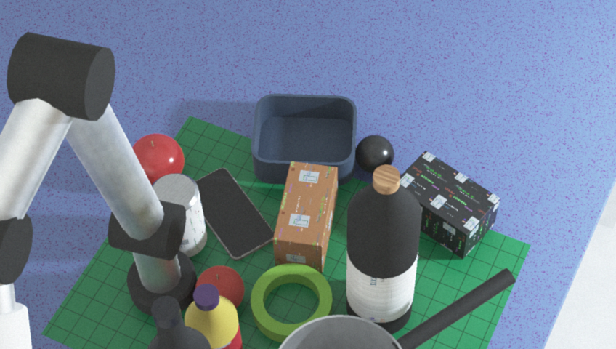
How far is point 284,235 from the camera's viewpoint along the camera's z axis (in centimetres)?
148.1

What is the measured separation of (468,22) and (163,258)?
695 mm

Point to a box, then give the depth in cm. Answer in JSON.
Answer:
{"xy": [306, 215], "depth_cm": 149.8}

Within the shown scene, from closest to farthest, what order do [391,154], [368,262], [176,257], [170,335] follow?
[170,335], [368,262], [176,257], [391,154]

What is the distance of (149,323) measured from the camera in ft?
4.897

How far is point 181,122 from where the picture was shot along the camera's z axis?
168.7 cm

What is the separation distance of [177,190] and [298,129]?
0.890 ft

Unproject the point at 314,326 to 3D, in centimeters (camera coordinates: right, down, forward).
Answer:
(0.8, 19.1, 139.1)

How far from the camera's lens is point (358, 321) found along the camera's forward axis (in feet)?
4.545

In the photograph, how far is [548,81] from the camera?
171.5 centimetres

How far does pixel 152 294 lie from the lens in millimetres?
1477

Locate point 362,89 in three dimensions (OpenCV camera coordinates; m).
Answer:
(0.084, -0.131, 1.715)

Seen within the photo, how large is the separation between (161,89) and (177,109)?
4.9 cm

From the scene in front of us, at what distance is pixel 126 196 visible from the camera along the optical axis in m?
1.240

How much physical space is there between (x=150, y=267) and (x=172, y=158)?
0.206 metres

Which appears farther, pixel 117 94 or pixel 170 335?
pixel 117 94

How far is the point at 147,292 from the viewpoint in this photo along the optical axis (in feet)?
4.854

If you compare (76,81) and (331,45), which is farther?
(331,45)
